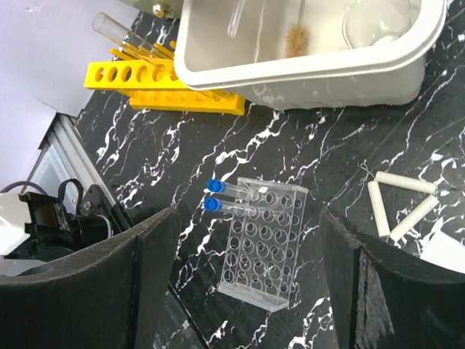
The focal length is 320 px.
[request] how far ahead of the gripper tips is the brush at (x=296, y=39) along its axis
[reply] About 291 millimetres along the axis.
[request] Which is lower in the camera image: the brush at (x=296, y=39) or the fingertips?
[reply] In the camera image, the fingertips appear lower than the brush at (x=296, y=39).
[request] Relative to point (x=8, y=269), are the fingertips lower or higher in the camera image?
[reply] The fingertips are higher in the camera image.
